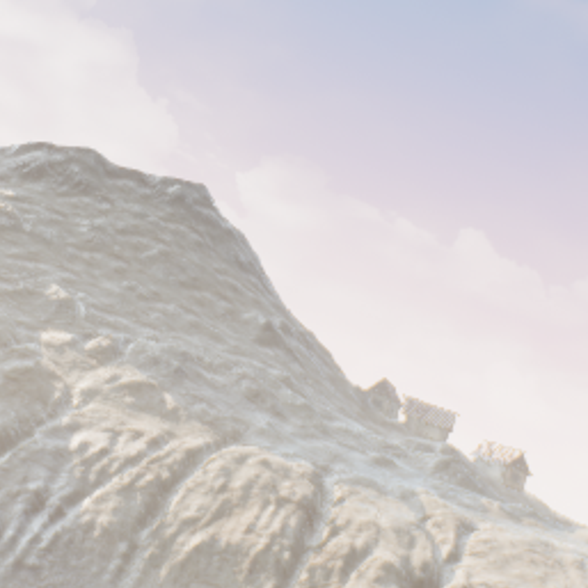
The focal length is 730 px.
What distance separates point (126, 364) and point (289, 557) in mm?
27867

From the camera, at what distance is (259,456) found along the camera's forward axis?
206ft

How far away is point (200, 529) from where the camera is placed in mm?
51307

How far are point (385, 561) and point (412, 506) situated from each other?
1583 cm

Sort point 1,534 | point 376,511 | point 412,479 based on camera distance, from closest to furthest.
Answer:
1. point 1,534
2. point 376,511
3. point 412,479

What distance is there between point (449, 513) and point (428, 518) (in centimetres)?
218

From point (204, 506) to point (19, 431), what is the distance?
14.0 meters

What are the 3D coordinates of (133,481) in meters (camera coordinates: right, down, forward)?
(-11.45, 12.36, 52.94)

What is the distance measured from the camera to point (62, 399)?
6063cm

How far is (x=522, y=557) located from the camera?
204 feet

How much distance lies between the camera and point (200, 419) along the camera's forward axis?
226ft

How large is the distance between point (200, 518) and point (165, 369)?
25.0m

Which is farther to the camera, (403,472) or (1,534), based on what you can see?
(403,472)

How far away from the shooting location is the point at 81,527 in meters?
46.5

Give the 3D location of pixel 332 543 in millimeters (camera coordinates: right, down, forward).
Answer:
(1643, 15370, 54118)

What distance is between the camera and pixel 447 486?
8156 cm

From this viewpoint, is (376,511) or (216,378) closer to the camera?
(376,511)

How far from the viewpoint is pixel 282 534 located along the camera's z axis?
5356cm

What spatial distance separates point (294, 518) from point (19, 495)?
1900 cm

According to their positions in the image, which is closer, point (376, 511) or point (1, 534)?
point (1, 534)

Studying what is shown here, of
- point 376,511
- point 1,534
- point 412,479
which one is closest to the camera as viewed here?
point 1,534

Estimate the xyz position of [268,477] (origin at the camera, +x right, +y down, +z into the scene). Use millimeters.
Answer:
(-2656, 12889, 59793)

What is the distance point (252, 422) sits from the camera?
7485 centimetres
